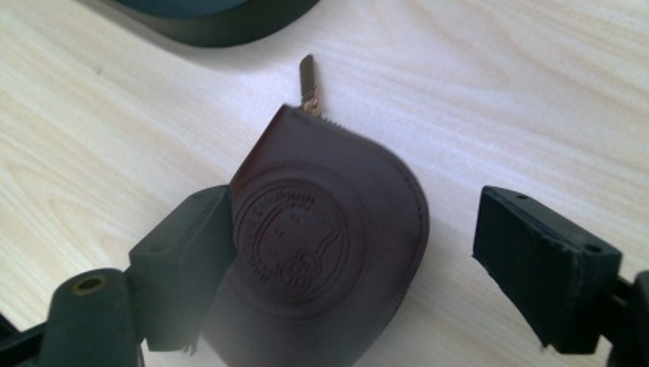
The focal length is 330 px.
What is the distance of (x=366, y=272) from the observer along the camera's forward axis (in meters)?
0.126

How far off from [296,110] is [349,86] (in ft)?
0.118

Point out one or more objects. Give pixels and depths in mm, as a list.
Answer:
- small brown leather zip pouch (322, 253): 130 mm

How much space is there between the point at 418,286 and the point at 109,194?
0.561ft

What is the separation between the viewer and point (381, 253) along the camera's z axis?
0.414 ft

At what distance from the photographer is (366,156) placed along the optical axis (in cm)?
13.2

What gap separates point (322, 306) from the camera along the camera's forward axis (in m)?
0.128

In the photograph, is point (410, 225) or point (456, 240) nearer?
point (410, 225)

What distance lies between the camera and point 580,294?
64mm

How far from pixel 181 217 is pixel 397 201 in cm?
7.9

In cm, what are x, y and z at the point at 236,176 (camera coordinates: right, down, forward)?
(-3.8, -0.3, 14.4)

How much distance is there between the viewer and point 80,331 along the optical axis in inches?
2.02

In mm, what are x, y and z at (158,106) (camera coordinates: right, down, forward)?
(-92, -43, 184)

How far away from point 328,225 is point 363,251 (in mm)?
17

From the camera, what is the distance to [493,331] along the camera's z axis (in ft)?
0.460

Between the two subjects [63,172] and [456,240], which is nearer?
[456,240]

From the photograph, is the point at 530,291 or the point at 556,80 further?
the point at 556,80

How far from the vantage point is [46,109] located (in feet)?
0.656
